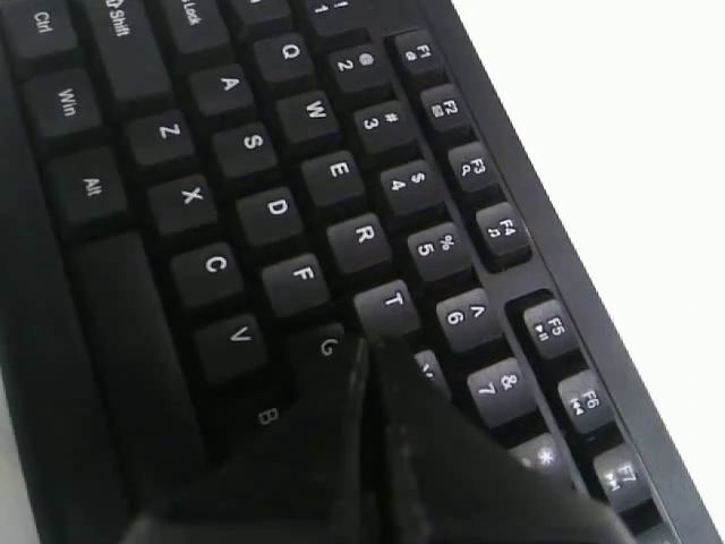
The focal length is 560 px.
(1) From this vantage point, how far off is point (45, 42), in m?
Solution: About 0.147 m from the camera.
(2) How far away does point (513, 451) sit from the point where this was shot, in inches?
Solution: It's about 5.2 in away.
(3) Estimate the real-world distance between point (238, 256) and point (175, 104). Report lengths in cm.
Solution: That's roughly 4.5 cm.
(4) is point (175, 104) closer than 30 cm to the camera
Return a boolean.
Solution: true
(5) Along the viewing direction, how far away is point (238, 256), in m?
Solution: Its depth is about 0.139 m.
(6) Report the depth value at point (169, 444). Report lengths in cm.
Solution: Close to 12.4 cm.
